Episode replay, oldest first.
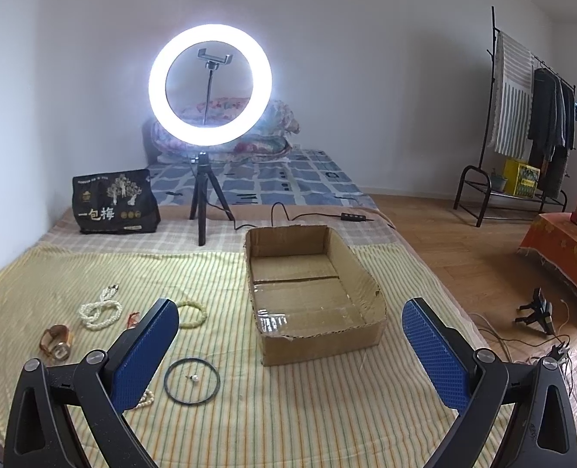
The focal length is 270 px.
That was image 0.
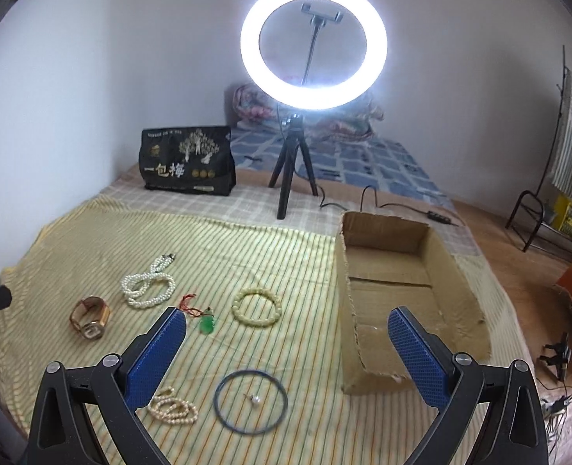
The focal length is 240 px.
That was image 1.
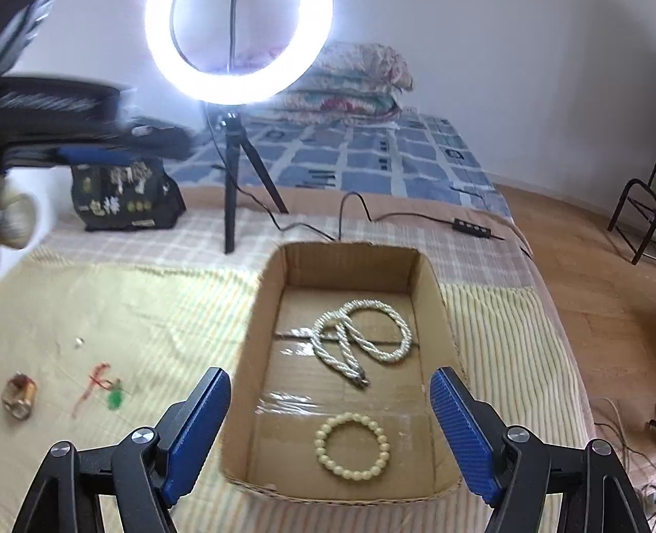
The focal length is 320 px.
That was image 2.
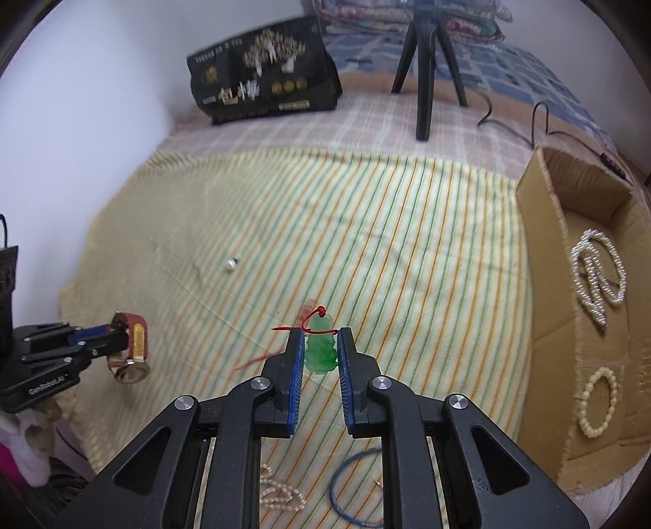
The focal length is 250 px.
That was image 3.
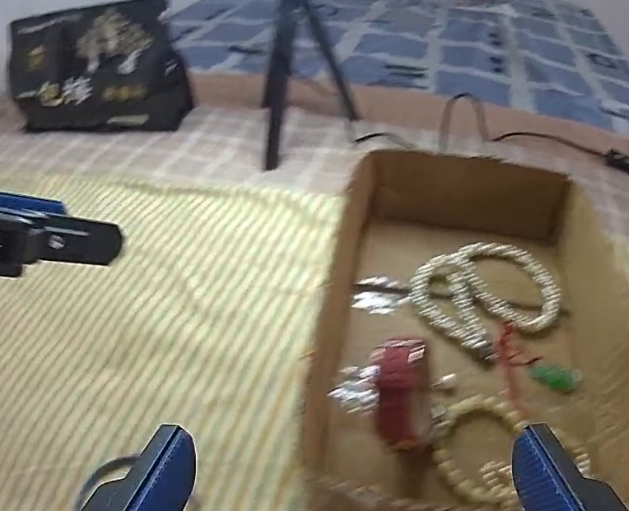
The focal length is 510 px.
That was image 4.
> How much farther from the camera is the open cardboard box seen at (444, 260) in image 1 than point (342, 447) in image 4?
2.0 inches.
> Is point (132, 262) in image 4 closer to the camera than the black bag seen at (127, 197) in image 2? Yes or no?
Yes.
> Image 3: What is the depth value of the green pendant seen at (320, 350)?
4.8 inches.
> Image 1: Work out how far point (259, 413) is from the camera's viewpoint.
7.0 inches.
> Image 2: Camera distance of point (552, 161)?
54.7 inches.
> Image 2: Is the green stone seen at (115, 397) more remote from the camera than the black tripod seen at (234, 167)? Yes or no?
No.
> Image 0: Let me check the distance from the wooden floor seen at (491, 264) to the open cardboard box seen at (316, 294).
49.5 inches.
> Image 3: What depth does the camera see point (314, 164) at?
9.9 inches.
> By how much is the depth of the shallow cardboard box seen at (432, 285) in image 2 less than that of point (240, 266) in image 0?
7.2 inches.
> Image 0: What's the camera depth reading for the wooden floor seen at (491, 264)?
44.4 inches.
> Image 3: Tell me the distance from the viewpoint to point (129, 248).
10.4 inches.
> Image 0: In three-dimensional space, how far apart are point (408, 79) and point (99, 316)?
82.3 inches.
